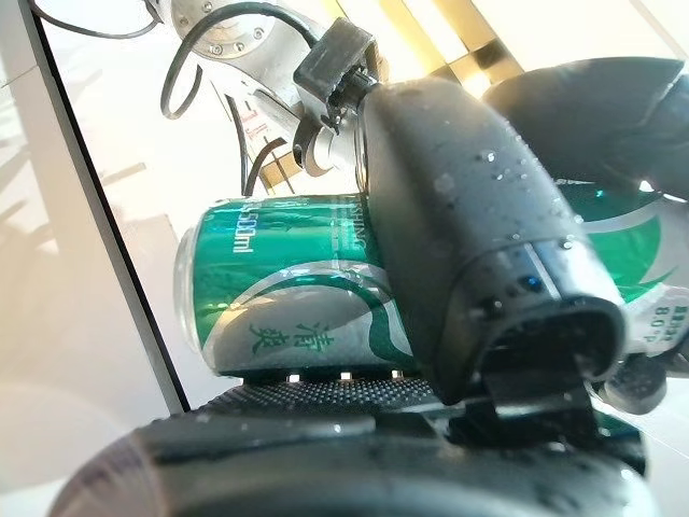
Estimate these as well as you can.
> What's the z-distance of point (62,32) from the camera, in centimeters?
30.9
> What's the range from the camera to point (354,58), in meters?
0.145
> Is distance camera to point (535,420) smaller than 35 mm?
no
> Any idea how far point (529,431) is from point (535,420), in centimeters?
0.2
